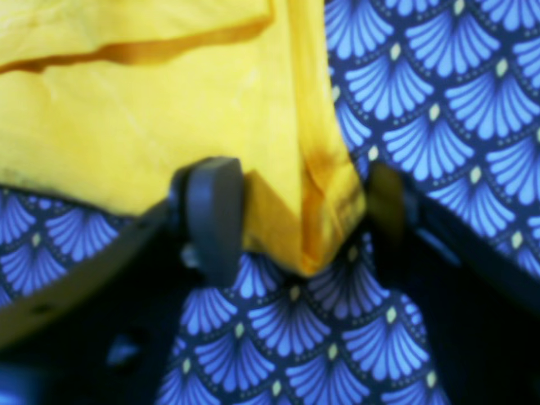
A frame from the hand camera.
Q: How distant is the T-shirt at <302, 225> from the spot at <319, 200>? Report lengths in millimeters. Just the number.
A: 10
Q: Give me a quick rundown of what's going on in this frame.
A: A dark two-fingered gripper is at the corner of a piece of yellow fabric. The fabric lies on a navy surface with a repeating blue fan pattern. The gripper fingers are out of focus in the foreground.
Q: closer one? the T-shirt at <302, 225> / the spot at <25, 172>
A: T-shirt at <302, 225>
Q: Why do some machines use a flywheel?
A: A flywheel stores rotational energy and smooths out changes in speed.
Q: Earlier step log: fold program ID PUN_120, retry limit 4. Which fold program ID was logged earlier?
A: The logged fold program ID was PUN_120.
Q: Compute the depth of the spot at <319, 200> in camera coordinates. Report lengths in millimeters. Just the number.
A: 100
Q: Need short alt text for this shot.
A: Gripper at a yellow fabric corner
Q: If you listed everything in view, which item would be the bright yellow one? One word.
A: Fabric
